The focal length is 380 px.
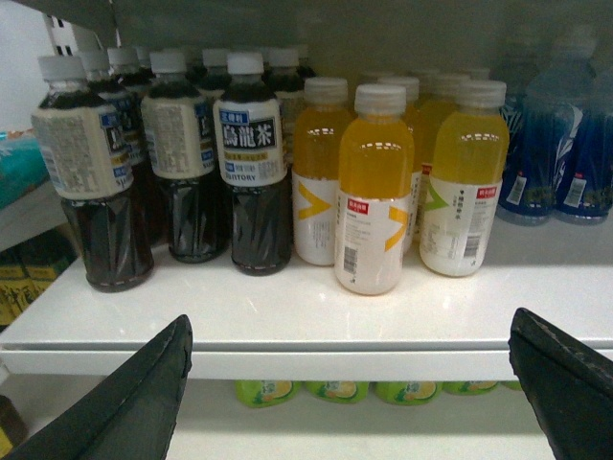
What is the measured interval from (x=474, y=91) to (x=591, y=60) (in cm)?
24.2

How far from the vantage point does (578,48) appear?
44.2 cm

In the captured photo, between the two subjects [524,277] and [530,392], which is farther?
[524,277]

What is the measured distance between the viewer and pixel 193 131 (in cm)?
35.3

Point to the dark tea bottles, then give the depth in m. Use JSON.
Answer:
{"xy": [251, 163], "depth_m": 0.336}

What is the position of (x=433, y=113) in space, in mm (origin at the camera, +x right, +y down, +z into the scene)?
(110, -116, 353)

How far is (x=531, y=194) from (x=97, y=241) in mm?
493

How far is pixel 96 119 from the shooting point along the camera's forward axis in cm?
30.5

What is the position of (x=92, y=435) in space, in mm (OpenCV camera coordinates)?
(-35, 31, 61)

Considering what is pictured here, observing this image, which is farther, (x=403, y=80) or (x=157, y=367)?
(x=403, y=80)

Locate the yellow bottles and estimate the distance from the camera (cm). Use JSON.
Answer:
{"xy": [374, 192], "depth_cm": 31.4}

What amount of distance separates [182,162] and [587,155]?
47.6 centimetres

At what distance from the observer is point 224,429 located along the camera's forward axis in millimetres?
527

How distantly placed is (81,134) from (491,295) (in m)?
0.389

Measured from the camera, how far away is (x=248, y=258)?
0.387 m

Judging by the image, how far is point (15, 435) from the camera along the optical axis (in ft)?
1.626

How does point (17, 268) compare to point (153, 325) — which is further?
point (17, 268)

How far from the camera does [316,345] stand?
0.321m

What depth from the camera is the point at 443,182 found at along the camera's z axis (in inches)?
13.92
